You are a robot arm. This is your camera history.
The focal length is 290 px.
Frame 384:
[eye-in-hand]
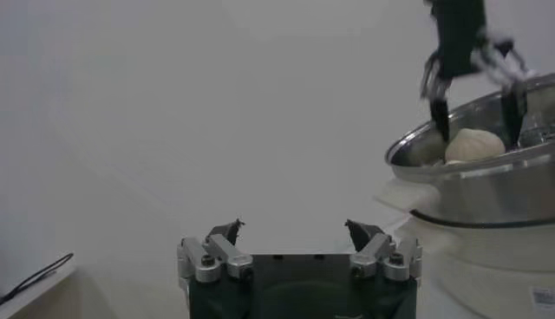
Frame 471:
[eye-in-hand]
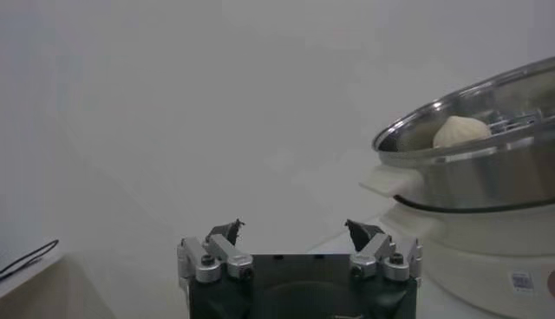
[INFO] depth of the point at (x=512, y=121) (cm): 42.6
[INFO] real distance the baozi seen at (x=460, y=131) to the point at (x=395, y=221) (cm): 16.8
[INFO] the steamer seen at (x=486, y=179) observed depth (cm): 25.8
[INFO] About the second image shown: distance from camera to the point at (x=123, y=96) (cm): 59.4
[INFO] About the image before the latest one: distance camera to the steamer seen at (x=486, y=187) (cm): 26.8
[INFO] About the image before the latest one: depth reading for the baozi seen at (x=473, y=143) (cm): 40.4
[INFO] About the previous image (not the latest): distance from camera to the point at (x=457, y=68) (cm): 33.1
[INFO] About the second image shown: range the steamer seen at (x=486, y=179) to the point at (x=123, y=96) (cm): 63.3
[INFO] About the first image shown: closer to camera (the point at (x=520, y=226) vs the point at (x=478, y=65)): point at (x=520, y=226)
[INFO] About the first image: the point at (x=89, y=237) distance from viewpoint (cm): 63.8
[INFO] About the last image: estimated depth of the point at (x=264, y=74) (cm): 61.5
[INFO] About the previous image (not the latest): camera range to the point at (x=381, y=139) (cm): 66.5
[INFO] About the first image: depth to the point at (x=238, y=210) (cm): 65.8
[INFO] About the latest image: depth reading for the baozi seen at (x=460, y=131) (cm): 40.1
